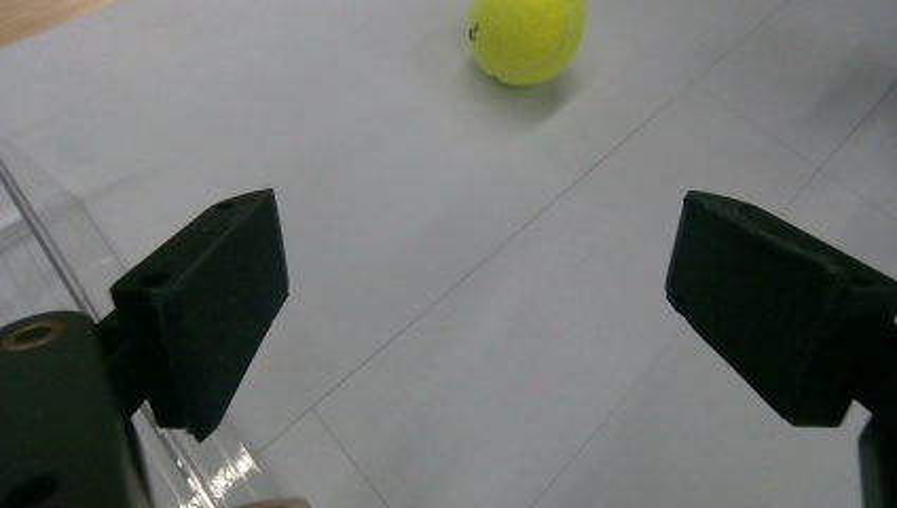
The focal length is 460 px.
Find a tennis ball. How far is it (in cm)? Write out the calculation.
Position in the image: (525, 30)
Endpoints: (472, 43), (578, 43)
Size in the image = 578 − 472 = 106 px
Actual size ≈ 5.8 cm
Depth = focal length × actual size ÷ size in the image = 460 × 5.8 ÷ 106 = 25.2 cm
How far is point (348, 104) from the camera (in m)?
0.271
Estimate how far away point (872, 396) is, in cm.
6.2
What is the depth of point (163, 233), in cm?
22.3
